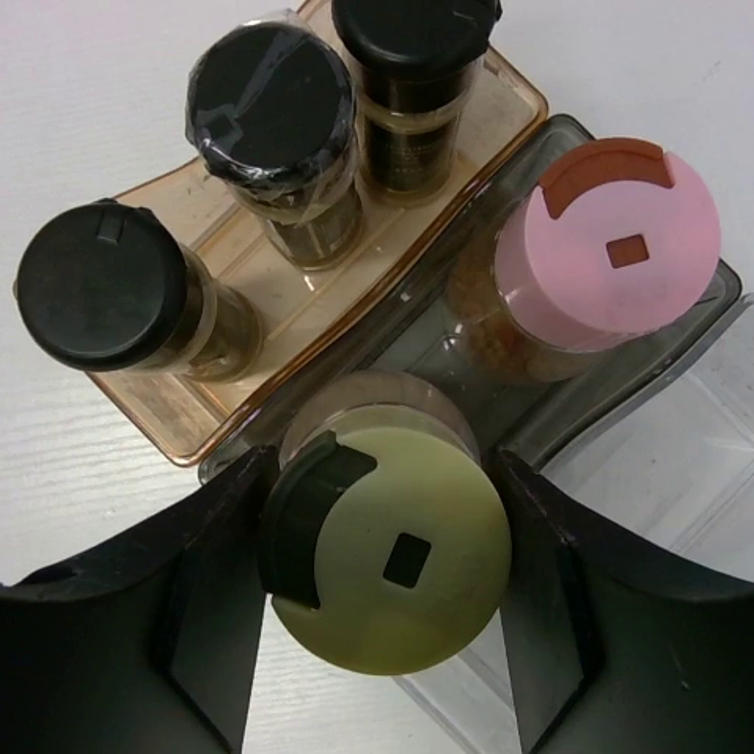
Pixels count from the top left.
Could a parallel gripper set to 0.86 in close around the yellow-capped jar at pixel column 395, row 569? Write 1 for yes and 0 for no. 0
What's the camera depth reading for the pink-capped jar at pixel column 610, row 239? Round it. Reply in plain English. The camera is 6 in from the pink-capped jar at pixel column 610, row 239.
Which is nearer in depth, the rack at pixel column 164, row 421 or the yellow-capped jar at pixel column 395, row 569? Reply in plain English. The yellow-capped jar, by the look of it.
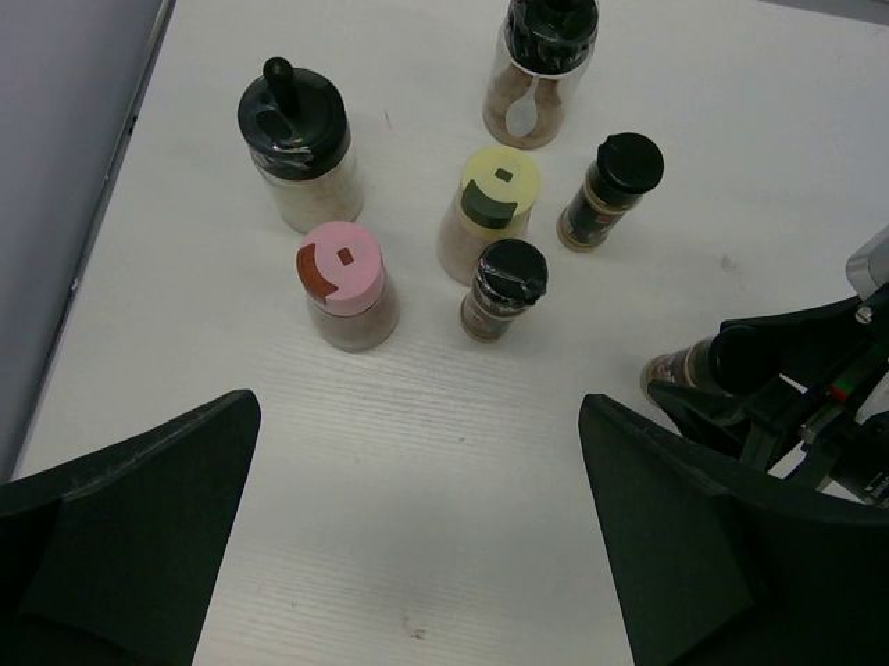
Could a parallel gripper set to 5 in close around the black flip cap at pixel column 295, row 146? Write 1 for yes and 0 for no. 1
What's the camera depth reading for the black flip cap at pixel column 295, row 146? Round it. Reply in plain English. The camera is 12 in from the black flip cap at pixel column 295, row 146.
Which is nearer in depth, the spoon-lid jar at pixel column 546, row 63 or the pink-capped jar at pixel column 345, row 285? Reply in plain English. The pink-capped jar, by the look of it.
